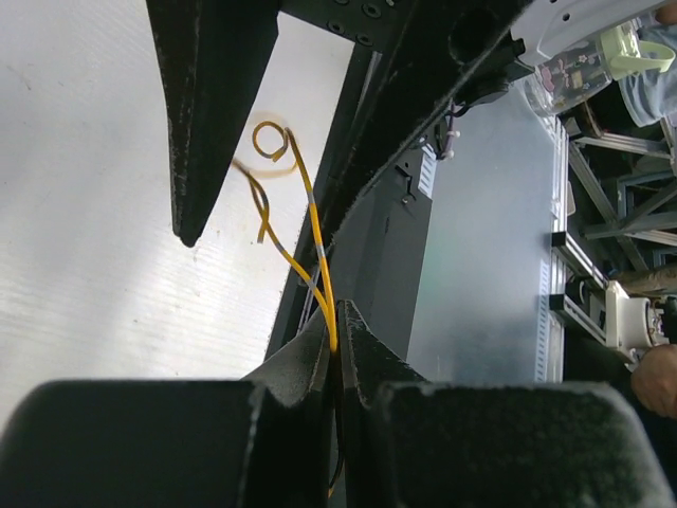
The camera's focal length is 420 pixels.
Q: Need the farther of the point at (638, 338) and the point at (288, 291) from the camera.
A: point at (638, 338)
Q: Can you see whether the point at (84, 377) or the point at (221, 61) is farther from the camera?
A: point at (84, 377)
Q: The point at (120, 185) and the point at (557, 179): which one is nearer to the camera?
A: point at (120, 185)
Q: Measure the point at (120, 185) to the point at (288, 291), straight line. In inches, please.
A: 5.8
